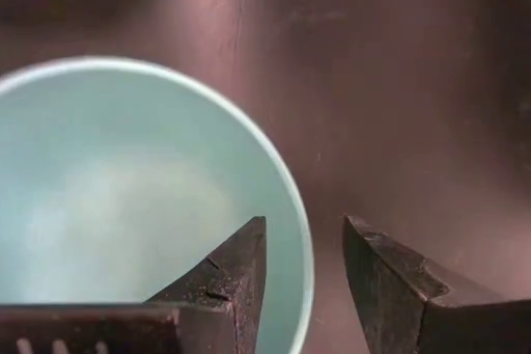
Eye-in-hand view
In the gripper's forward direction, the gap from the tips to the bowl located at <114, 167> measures 57 millimeters.
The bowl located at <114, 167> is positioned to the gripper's left.
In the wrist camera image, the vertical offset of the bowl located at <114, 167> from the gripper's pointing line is 4 millimeters up.
